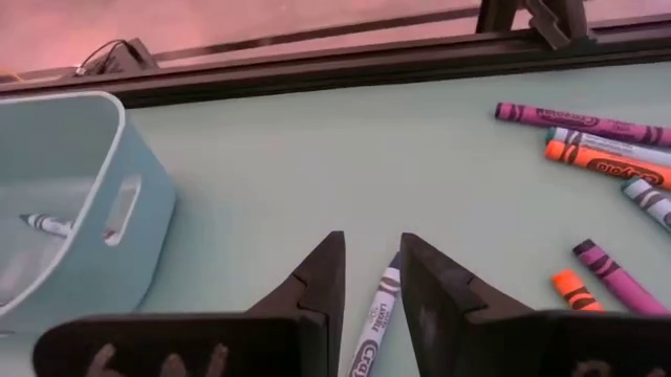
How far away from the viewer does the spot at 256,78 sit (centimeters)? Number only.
21.3
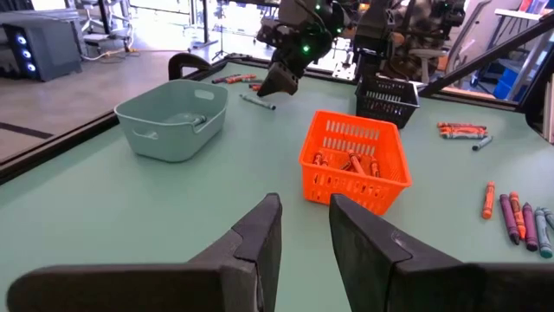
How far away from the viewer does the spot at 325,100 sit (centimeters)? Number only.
63.3
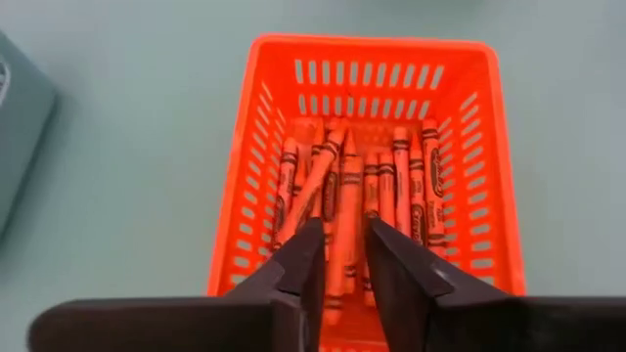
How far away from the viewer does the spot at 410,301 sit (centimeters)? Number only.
6.6
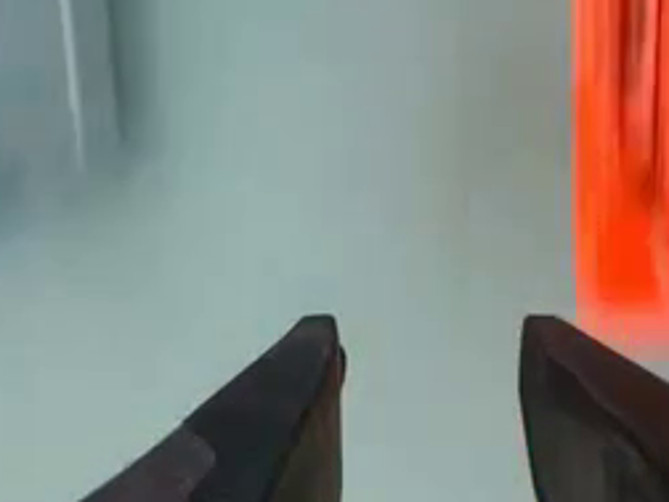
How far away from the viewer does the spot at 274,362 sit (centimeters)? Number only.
9.2
